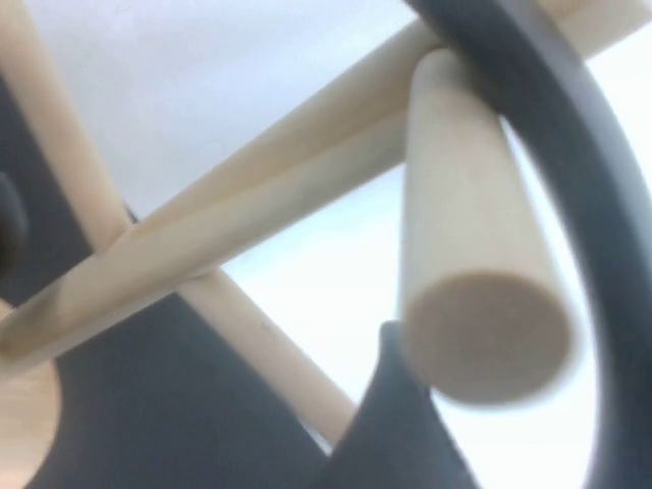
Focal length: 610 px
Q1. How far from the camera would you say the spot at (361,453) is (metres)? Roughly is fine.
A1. 0.07 m

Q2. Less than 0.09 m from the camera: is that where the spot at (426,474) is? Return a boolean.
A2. true

